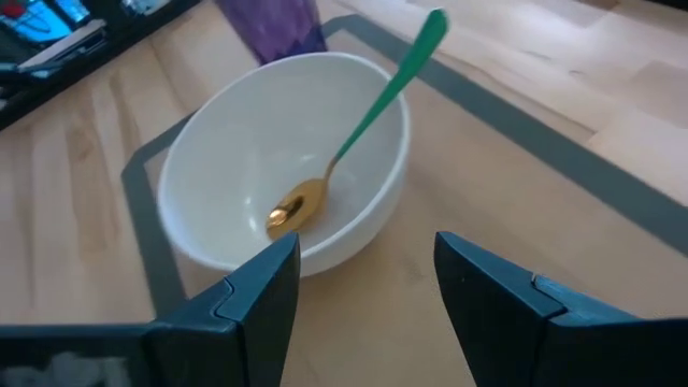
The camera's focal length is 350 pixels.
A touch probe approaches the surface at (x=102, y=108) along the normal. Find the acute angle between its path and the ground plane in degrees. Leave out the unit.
90

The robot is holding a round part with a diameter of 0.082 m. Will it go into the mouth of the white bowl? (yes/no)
yes

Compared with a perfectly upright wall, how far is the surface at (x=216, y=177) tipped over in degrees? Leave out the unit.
29

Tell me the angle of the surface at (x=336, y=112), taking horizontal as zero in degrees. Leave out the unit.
54

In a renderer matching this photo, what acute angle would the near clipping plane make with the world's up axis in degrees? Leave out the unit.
54

